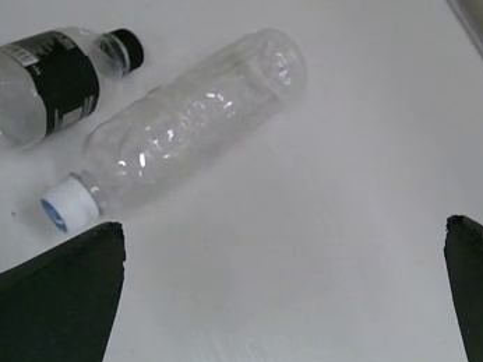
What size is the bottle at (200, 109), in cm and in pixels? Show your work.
True size ≈ 21.1 cm
Edge pixels: (49, 217), (295, 43)
Size in the image = sqrt((295 - 49)^2 + (217 - 43)^2) = 301 px
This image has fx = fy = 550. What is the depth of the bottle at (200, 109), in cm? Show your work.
Distance from the camera = focal length * true size / size in the image = 550 * 21.1 / 301 = 38.6 cm
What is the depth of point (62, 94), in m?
0.333
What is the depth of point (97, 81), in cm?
35.4
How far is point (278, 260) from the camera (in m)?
0.398
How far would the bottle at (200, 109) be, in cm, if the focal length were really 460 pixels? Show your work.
Distance from the camera = focal length * true size / size in the image = 460 * 21.1 / 301 = 32.2 cm
